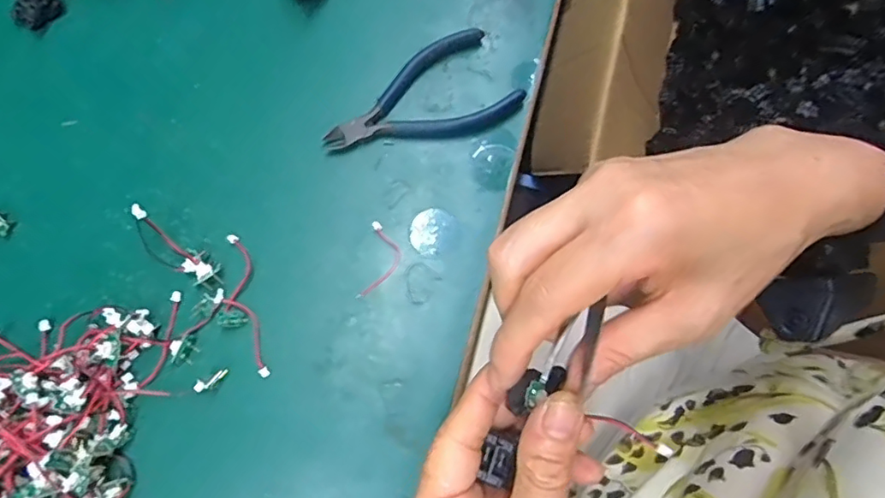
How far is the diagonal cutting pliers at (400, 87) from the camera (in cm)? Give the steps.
Opposite edges: (323, 147), (484, 33)
Actual size parallel to the image plane: about 11.9 cm
Apparent size = sqrt((484 - 323)^2 + (147 - 33)^2) = 197 px
Focal length: about 540 px
Depth = focal length * actual size / apparent size = 540 * 11.9 / 197 = 32.6 cm
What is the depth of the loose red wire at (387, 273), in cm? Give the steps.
Opposite edges: (377, 221), (362, 297)
Actual size parallel to the image plane: about 4.3 cm
Apparent size = sqrt((377 - 362)^2 + (297 - 221)^2) = 77 px
Depth = focal length * actual size / apparent size = 540 * 4.3 / 77 = 30.2 cm
